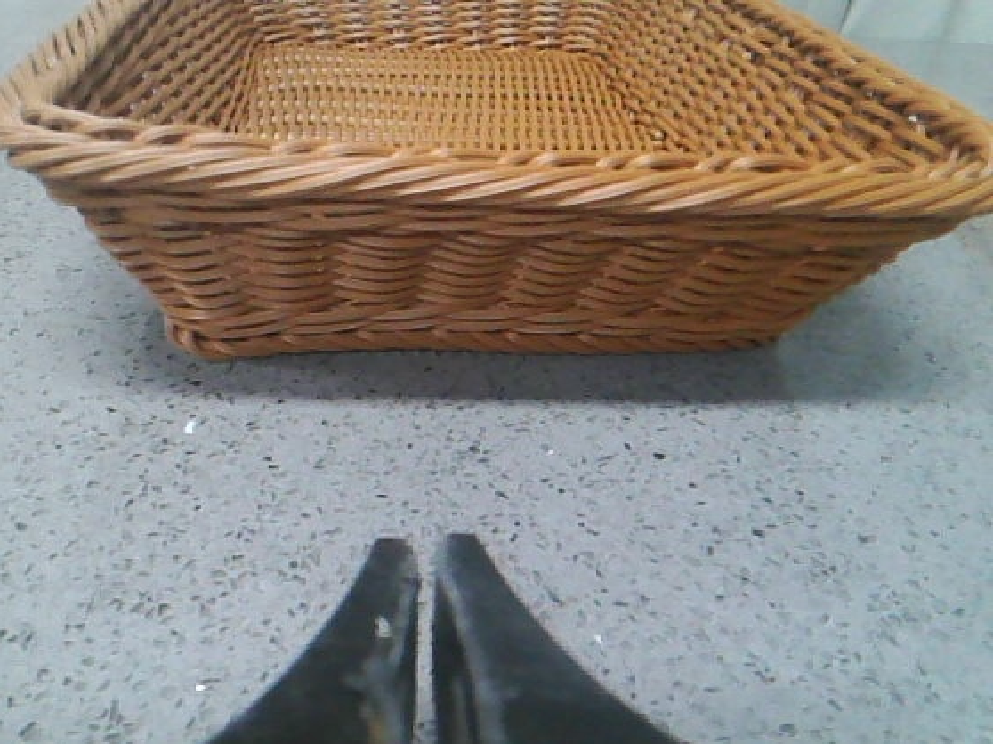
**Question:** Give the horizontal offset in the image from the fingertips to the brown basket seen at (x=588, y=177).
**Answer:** Right 3.6 cm.

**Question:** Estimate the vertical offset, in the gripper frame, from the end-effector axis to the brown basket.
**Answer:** Up 4.9 cm.

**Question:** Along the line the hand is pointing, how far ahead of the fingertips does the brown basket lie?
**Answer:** 8.9 cm.

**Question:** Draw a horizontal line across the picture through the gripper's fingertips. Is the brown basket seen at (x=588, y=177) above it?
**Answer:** Yes.

